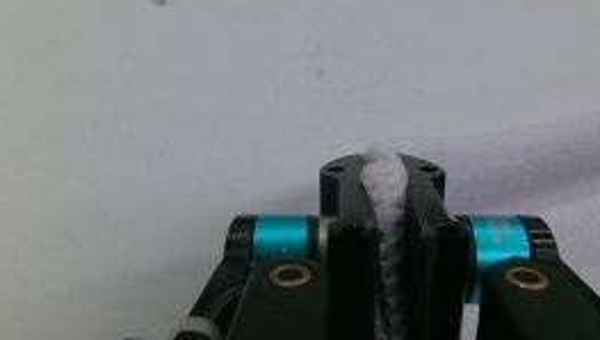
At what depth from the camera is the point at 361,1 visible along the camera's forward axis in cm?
18.7

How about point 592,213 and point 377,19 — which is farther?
point 377,19

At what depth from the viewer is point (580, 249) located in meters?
0.136

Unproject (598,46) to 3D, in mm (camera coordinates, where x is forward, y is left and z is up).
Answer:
(199, -125, 51)

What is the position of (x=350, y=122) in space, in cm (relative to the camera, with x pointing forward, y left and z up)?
(14.9, -1.5, 1.4)

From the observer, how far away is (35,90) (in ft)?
0.447

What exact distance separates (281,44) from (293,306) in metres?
0.116

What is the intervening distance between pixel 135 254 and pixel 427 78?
10.9 cm

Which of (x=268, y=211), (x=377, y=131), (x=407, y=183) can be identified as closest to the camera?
(x=407, y=183)

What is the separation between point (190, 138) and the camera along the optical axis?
0.136 m

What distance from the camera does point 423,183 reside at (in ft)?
0.307

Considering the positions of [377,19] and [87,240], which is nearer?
[87,240]

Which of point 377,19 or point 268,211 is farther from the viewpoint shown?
point 377,19

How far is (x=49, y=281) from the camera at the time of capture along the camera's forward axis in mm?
107

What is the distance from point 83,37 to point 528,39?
0.529ft

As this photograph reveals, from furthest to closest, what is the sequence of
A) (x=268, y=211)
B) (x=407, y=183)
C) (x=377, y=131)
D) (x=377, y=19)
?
1. (x=377, y=19)
2. (x=377, y=131)
3. (x=268, y=211)
4. (x=407, y=183)

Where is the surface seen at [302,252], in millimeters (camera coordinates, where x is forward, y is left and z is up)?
(83, 0, -14)

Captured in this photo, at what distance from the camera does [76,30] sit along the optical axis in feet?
0.499

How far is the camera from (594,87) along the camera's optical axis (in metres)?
0.182

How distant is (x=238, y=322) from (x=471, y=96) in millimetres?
131

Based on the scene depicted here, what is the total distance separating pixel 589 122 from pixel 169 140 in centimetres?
14.0

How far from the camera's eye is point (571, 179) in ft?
0.496
